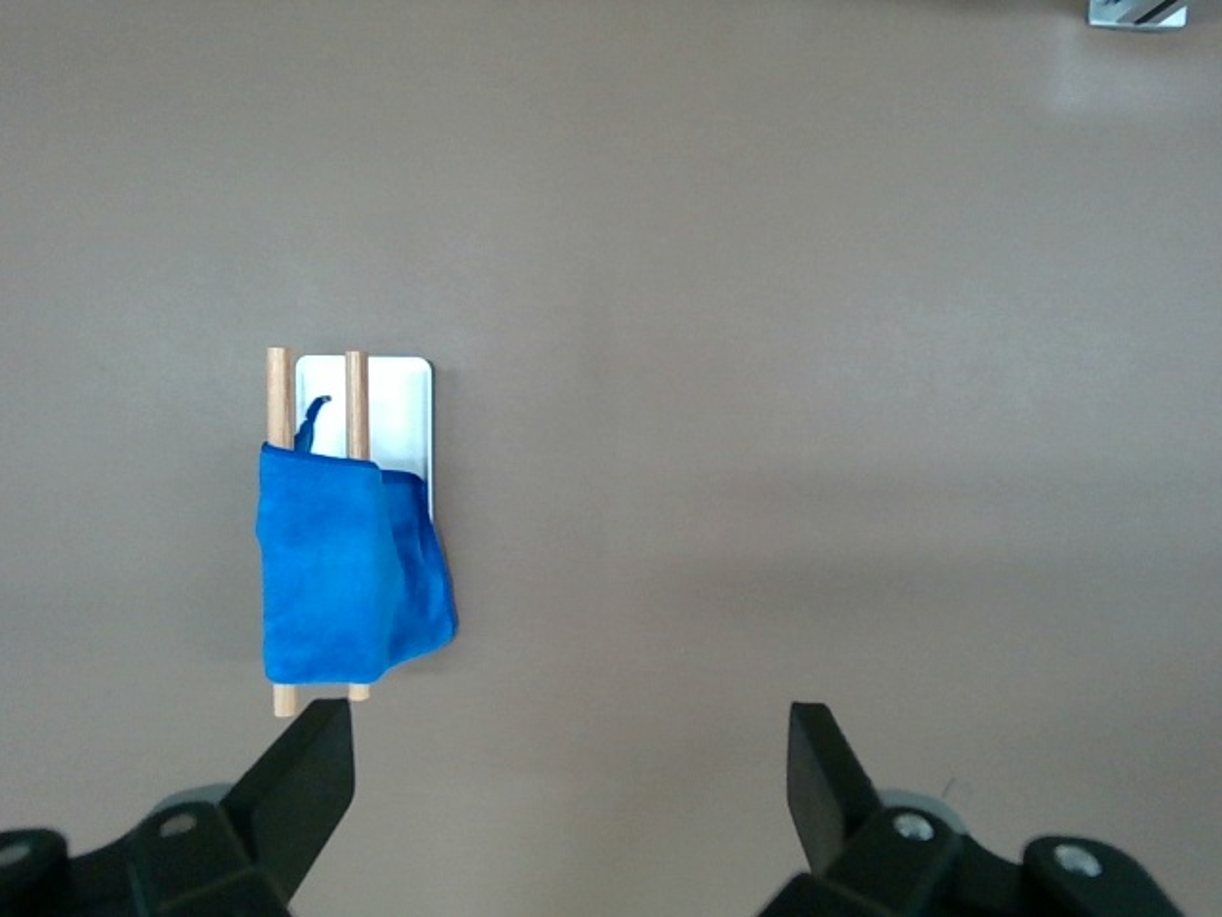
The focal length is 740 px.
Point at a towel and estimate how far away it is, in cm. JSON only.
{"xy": [358, 597], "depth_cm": 49.9}
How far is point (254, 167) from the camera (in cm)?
58.0
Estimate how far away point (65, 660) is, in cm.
59.9
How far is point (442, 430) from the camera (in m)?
0.603
